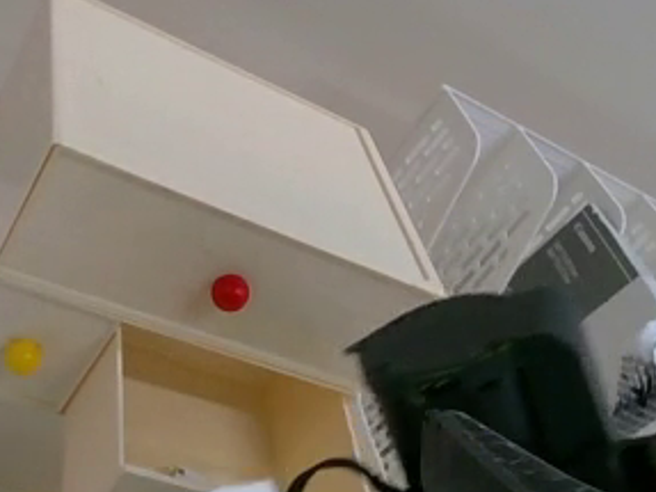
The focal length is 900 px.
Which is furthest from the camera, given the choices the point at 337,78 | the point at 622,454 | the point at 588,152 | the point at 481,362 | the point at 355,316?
the point at 588,152

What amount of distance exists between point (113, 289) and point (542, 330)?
0.23 meters

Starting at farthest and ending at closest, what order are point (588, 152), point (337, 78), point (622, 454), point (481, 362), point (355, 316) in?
point (588, 152) > point (337, 78) > point (355, 316) > point (622, 454) > point (481, 362)

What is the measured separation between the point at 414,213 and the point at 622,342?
0.17m

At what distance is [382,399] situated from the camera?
284mm

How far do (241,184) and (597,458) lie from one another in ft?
0.75

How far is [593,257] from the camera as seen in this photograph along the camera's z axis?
0.72 m

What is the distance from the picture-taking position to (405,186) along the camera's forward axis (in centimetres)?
69.8

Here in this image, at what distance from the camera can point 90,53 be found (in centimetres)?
45.9

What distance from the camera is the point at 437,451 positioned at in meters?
0.14

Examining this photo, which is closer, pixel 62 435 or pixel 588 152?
pixel 62 435

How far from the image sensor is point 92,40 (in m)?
0.47

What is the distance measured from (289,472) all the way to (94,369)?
0.481 feet

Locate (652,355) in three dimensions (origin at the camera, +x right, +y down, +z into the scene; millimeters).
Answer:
(214, 75, 622)

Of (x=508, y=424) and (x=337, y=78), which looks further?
(x=337, y=78)

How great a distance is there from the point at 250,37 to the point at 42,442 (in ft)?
1.32

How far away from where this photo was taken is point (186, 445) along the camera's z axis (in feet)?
1.69

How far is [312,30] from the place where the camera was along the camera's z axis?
30.29 inches

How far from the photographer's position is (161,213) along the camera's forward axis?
409 millimetres

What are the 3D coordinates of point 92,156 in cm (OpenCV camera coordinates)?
(-10.2, -3.8, 38.4)

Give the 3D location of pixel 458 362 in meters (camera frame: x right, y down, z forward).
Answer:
(0.038, 0.035, 0.274)

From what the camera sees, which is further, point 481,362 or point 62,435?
point 62,435

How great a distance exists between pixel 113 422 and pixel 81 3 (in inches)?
9.37
